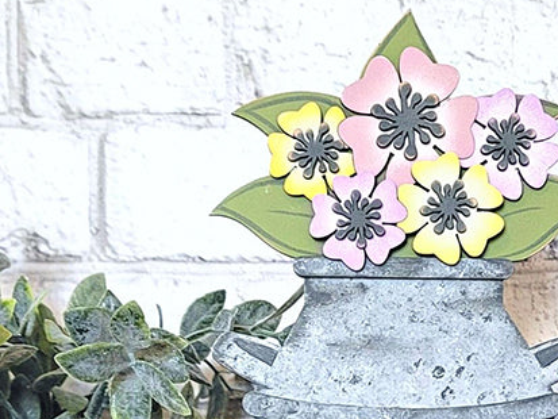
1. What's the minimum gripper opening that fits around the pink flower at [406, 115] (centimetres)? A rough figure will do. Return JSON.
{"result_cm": 6}
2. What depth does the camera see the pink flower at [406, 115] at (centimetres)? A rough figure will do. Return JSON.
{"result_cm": 75}
